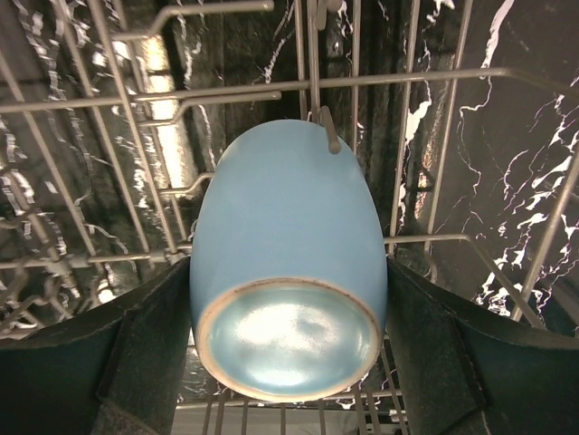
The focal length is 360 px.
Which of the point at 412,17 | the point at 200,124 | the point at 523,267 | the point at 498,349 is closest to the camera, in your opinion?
the point at 498,349

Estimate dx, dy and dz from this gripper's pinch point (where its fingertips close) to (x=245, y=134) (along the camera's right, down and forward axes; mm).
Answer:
(-19, -58, 9)

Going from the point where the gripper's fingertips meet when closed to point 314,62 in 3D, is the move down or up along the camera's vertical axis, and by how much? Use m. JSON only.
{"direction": "up", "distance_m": 0.104}

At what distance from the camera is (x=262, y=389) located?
0.394 feet

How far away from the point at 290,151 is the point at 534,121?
19.7cm

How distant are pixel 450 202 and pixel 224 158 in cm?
19.2

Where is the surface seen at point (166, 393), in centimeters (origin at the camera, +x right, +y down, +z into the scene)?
(-4.1, 5.5, 11.3)

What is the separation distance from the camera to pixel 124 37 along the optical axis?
0.200 m

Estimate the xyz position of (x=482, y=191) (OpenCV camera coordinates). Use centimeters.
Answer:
(14.4, -2.2, 26.7)

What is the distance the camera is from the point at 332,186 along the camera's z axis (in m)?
0.126

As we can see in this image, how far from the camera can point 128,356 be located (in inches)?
3.46

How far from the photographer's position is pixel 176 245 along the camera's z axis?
250mm

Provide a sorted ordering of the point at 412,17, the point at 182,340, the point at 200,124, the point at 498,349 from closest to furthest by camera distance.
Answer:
the point at 498,349 < the point at 182,340 < the point at 412,17 < the point at 200,124

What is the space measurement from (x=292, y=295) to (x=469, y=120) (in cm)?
20.1

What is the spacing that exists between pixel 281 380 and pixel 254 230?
0.052 m

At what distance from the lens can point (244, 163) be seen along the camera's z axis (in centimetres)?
13.5

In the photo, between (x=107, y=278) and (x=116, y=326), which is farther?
(x=107, y=278)

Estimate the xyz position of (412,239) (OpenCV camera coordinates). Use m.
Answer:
(0.091, 0.014, 0.269)

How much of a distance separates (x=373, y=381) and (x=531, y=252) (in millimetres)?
217

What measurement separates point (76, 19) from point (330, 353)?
0.748ft

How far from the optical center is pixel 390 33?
208mm

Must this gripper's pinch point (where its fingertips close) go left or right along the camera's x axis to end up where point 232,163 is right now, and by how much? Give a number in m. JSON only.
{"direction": "left", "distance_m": 0.022}

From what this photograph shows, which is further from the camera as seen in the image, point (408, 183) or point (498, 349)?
point (408, 183)

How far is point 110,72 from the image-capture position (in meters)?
0.218

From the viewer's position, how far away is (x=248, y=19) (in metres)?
0.203

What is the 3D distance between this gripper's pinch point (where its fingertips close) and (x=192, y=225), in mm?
153

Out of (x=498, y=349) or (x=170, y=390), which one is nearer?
(x=498, y=349)
